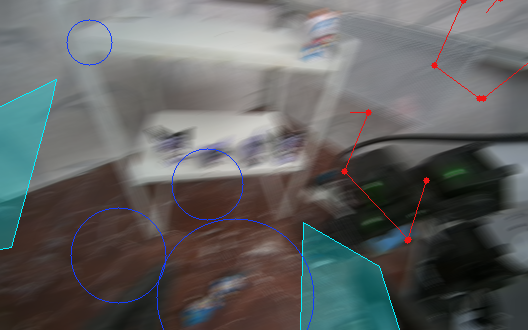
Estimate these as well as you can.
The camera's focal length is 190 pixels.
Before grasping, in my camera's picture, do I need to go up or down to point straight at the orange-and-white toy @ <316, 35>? up
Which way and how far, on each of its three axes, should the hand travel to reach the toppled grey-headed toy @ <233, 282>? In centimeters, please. left: 5.0 cm, down: 22.9 cm, forward: 14.2 cm
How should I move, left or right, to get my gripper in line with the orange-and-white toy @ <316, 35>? right
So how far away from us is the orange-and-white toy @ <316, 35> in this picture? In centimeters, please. 21.9 cm
